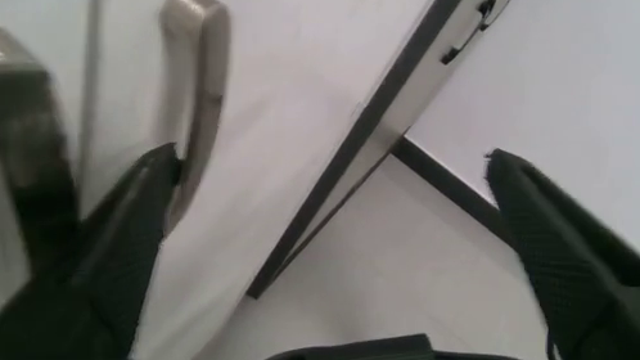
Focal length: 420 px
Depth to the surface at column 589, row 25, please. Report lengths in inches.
39 inches, roughly.

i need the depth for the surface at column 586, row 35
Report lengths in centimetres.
101 centimetres from the camera.

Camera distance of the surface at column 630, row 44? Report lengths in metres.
I'd estimate 1.00 metres.

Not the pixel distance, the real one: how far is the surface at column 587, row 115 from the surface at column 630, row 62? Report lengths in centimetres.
Straight line: 15 centimetres.

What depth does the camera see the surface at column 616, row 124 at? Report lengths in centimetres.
I'd estimate 107 centimetres.

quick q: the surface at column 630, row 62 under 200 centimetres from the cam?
Yes

